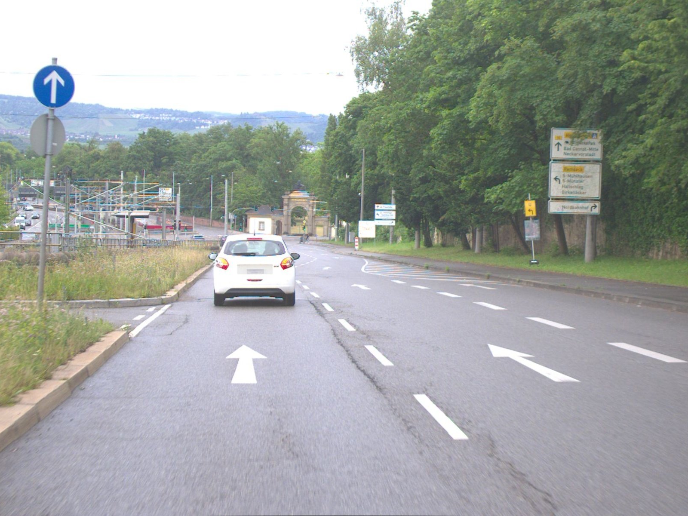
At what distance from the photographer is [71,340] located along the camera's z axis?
1508 cm

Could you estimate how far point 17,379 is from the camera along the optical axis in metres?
12.0

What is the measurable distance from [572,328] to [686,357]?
17.8 ft

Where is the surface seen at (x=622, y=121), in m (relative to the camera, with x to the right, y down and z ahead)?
(9.93, -4.84, 52.56)

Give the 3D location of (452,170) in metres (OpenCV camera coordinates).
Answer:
(5.65, -4.50, 76.72)

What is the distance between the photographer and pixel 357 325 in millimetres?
23626

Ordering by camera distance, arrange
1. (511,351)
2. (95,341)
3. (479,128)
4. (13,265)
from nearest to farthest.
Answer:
1. (95,341)
2. (511,351)
3. (13,265)
4. (479,128)

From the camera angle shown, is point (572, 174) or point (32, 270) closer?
point (32, 270)

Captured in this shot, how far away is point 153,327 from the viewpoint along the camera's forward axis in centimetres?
2252

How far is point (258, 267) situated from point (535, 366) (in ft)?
43.0

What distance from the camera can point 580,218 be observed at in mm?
70825

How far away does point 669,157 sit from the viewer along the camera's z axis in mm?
41775

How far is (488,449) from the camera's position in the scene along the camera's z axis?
10332 mm

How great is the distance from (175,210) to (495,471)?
224 ft

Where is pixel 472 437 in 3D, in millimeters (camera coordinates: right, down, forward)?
(946, 1314, 10853)

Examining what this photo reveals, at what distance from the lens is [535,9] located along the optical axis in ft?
191

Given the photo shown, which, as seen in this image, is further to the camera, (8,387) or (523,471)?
(8,387)

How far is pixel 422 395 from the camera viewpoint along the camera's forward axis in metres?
13.5

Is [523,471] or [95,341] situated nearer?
[523,471]

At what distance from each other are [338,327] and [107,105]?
5.42 m

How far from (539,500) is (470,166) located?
68311 millimetres

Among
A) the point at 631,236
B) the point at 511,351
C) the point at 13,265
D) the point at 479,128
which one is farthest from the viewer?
the point at 479,128

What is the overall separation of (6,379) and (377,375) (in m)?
5.00
